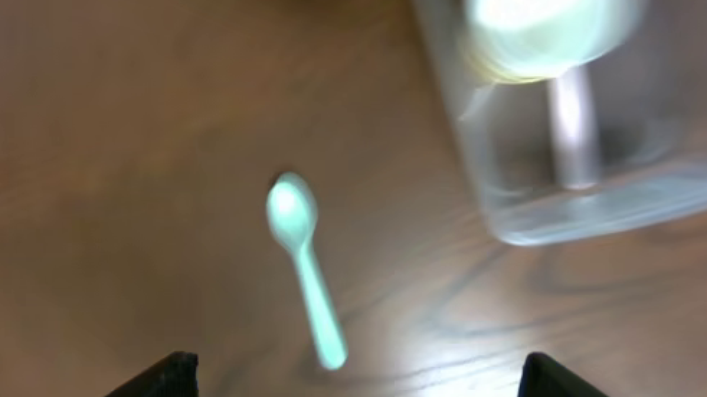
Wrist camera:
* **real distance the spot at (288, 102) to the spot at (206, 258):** 15 cm
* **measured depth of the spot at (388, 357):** 39 cm
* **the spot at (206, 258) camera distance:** 39 cm
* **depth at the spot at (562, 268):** 38 cm
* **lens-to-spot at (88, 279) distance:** 40 cm
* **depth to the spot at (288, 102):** 39 cm
